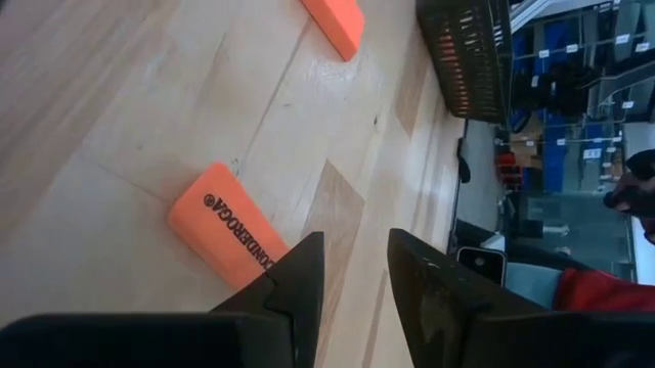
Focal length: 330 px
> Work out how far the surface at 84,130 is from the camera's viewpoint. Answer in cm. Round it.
11 cm
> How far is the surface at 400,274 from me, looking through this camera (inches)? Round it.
4 in
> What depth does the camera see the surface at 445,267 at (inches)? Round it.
3 in
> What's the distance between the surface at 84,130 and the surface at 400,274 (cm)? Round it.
11 cm
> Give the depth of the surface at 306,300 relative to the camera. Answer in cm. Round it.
7 cm
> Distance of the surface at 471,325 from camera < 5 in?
yes
